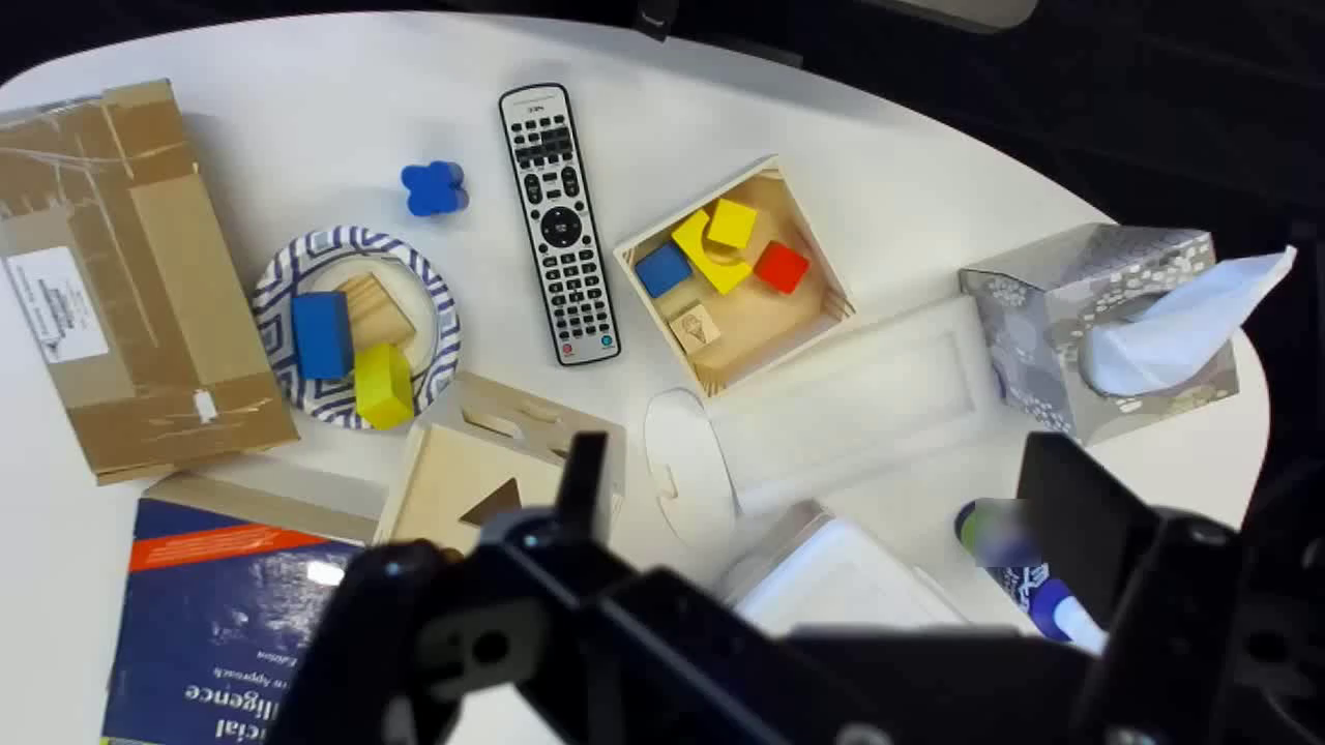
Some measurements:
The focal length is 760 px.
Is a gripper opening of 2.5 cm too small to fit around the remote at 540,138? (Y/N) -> Y
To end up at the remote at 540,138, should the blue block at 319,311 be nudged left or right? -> right
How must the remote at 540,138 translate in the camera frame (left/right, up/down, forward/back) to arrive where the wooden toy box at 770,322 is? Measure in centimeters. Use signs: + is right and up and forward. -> (+17.4, -12.9, +6.0)
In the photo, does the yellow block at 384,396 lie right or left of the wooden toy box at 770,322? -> left
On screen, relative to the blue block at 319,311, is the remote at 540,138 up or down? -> up
